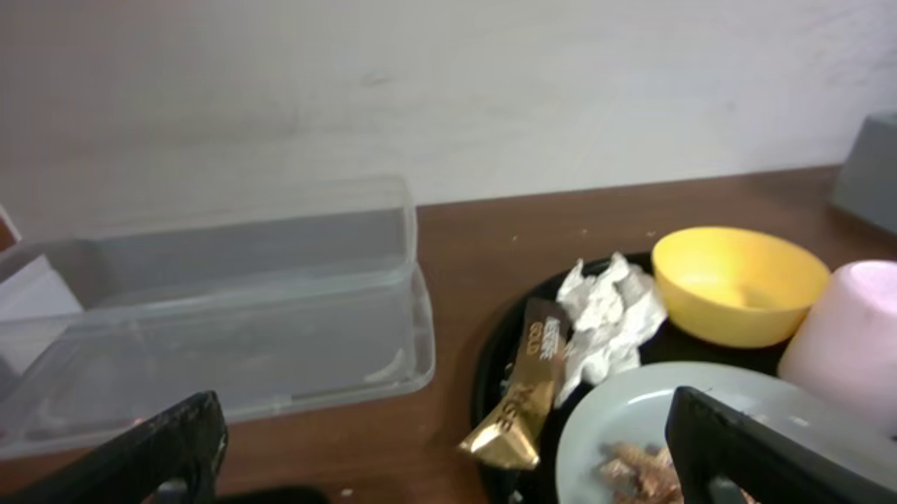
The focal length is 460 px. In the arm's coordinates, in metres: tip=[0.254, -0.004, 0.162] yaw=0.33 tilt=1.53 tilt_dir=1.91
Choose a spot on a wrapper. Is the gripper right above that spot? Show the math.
Wrapper: pixel (526, 392)
Where the gripper would land: below the picture
Error right in the picture ≈ 0.038 m
Error up in the picture ≈ 0.141 m
Picture right, in the arm's axes = (cos(yaw), sin(yaw)) = (cos(0.33), sin(0.33)) = (0.946, 0.324)
Picture up, in the arm's axes = (-sin(yaw), cos(yaw)) = (-0.324, 0.946)
Move = error right × picture right + error up × picture up = 0.038 × (0.946, 0.324) + 0.141 × (-0.324, 0.946) = (-0.010, 0.146) m
Target = tip + move = (0.254, -0.004) + (-0.010, 0.146) = (0.244, 0.142) m
Distance to move = √((-0.010)² + 0.146²) = 0.146 m
Lined up (within 0.02 m)? 0.146 ≥ 0.02, so no
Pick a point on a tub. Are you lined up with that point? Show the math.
Tub: pixel (212, 322)
Where the gripper would land: below the picture
Error right in the picture ≈ -0.153 m
Error up in the picture ≈ 0.156 m
Picture right, in the arm's axes = (cos(yaw), sin(yaw)) = (cos(0.33), sin(0.33)) = (0.946, 0.324)
Picture up, in the arm's axes = (-sin(yaw), cos(yaw)) = (-0.324, 0.946)
Move = error right × picture right + error up × picture up = -0.153 × (0.946, 0.324) + 0.156 × (-0.324, 0.946) = (-0.195, 0.098) m
Target = tip + move = (0.254, -0.004) + (-0.195, 0.098) = (0.059, 0.094) m
Distance to move = √((-0.195)² + 0.098²) = 0.218 m
Lined up (within 0.02 m)? 0.218 ≥ 0.02, so no
